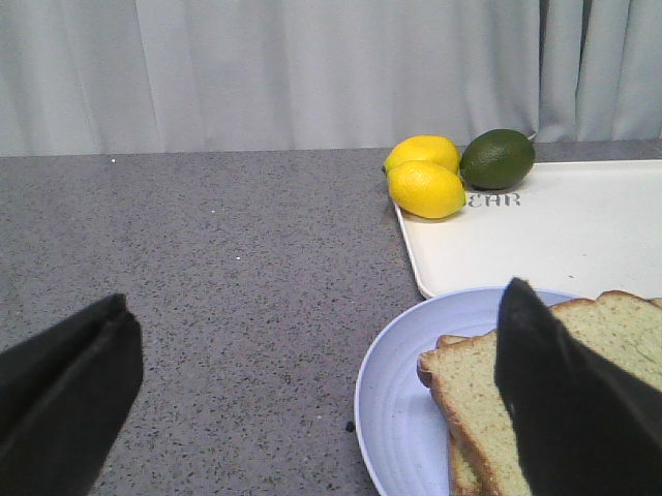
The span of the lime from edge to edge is 7.8 centimeters.
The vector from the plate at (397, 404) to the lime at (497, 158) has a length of 32.9 centimeters.
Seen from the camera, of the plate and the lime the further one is the lime.
